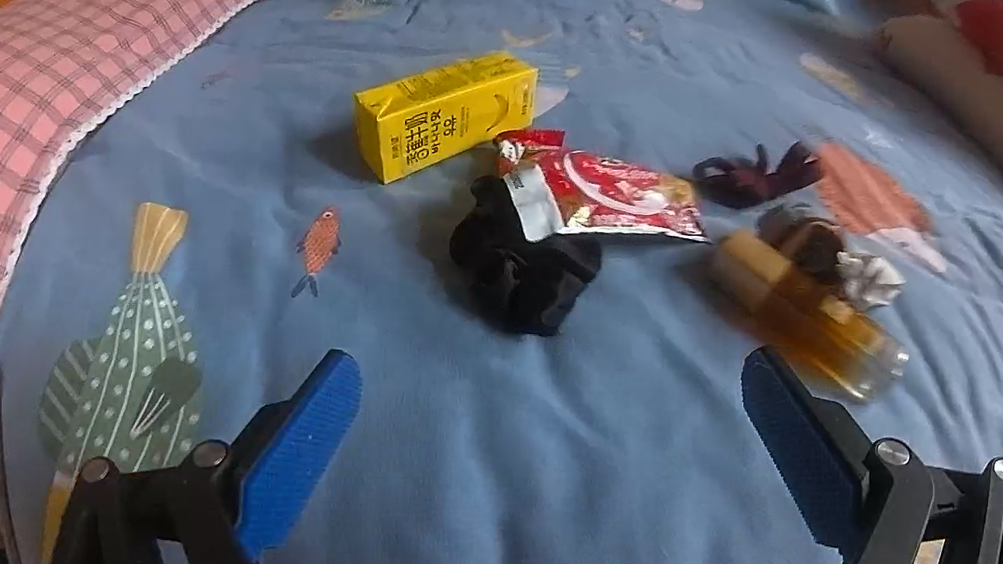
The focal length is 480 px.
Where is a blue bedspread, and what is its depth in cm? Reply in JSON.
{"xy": [519, 479], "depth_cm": 16.2}
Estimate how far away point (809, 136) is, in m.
0.422
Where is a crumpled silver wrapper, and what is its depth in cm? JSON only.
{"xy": [872, 279], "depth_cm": 21.4}
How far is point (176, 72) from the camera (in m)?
0.353
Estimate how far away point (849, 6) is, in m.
1.029
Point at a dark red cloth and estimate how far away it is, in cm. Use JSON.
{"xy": [759, 171], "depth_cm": 34.1}
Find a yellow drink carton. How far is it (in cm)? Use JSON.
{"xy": [445, 114], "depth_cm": 28.3}
